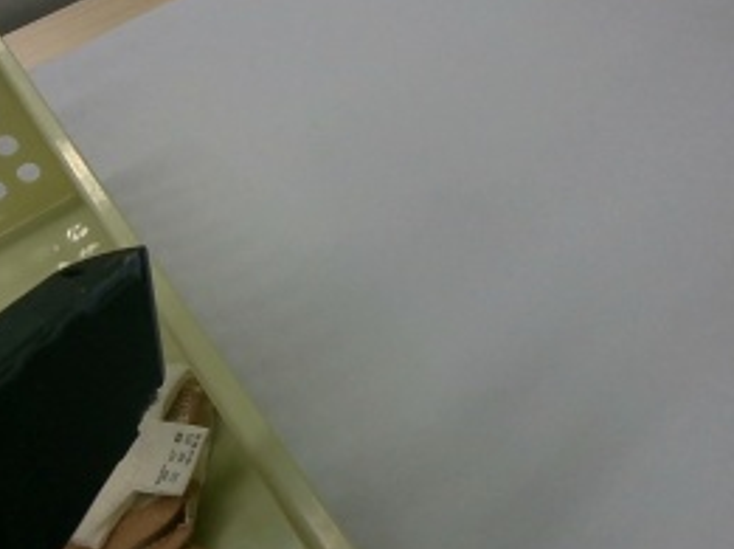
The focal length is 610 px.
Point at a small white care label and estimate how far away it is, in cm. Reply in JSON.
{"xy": [172, 440], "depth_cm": 17.7}
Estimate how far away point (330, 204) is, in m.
0.258
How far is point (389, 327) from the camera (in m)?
0.218
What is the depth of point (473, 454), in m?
0.187
